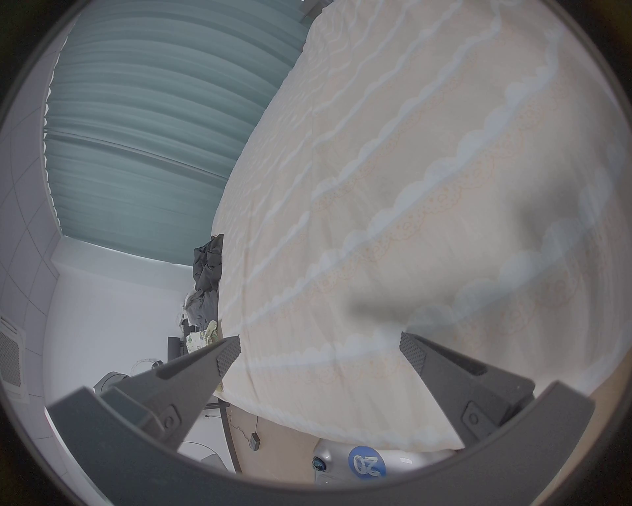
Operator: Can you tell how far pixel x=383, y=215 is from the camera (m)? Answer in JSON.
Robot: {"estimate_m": 0.125}
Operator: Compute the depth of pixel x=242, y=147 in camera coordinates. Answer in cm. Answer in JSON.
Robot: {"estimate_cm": 134.3}
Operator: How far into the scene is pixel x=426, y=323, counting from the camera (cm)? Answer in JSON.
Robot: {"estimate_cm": 8.5}
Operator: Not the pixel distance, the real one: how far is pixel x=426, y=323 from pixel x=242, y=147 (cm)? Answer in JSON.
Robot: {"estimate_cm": 177.2}
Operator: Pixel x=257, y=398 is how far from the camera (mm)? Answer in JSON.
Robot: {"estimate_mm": 227}
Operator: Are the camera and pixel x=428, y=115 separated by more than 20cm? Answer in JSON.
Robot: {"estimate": false}
